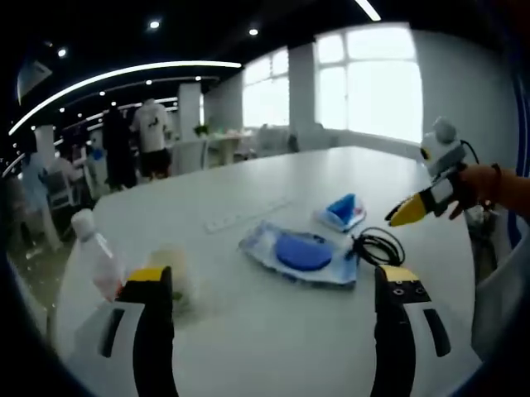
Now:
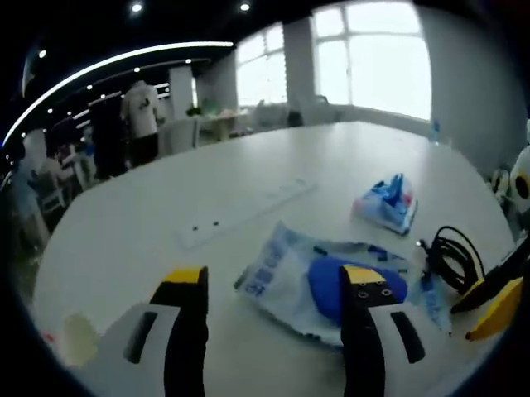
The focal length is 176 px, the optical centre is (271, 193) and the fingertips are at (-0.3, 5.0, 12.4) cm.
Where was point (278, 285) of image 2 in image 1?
[260, 246]
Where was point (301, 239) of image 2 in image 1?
[274, 228]
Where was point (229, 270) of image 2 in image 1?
[234, 240]
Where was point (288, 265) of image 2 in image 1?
[266, 238]
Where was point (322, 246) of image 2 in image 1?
[286, 232]
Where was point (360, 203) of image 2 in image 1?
[317, 211]
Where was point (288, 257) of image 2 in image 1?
[266, 235]
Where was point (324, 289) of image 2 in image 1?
[282, 249]
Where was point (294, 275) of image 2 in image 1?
[269, 243]
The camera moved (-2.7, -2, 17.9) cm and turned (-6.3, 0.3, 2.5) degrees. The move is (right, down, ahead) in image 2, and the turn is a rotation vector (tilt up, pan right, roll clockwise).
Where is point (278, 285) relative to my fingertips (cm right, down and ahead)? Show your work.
Same point in image 1: (260, 246)
Lens distortion: too large to triangulate
Estimated depth ≈ 14.1 cm
Right of the camera ≈ 0.6 cm
Down from the camera ≈ 8.2 cm
From the fingertips = (right, down, depth) - fingertips = (0.6, 8.2, 14.1) - (-0.3, 5.0, 12.4) = (0.9, 3.2, 1.7) cm
If I closed now, would that point be between the fingertips? no
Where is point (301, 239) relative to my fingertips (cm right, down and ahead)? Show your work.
Same point in image 1: (274, 228)
Lens distortion: small
Without the rotation = (274, 228) rotated by (6.3, -0.3, -2.5) degrees = (274, 208)
Parallax in y = 208 - 239 = -31 px
Pixels from centre = 208 - 193 = 15 px
Depth = (focal length × move down - pixels from centre × move ahead) / parallax = (176 × (-2) - 15 × 17.9) / (-31) = (-352 - 268.5) / (-31) = -620.5 / (-31) = 20.0 cm
Right of the camera ≈ 3.5 cm
Down from the camera ≈ 5.4 cm
From the fingertips = (right, down, depth) - fingertips = (3.5, 5.4, 20.0) - (-0.3, 5.0, 12.4) = (3.8, 0.4, 7.6) cm
If I closed now, would that point be between the fingertips? no
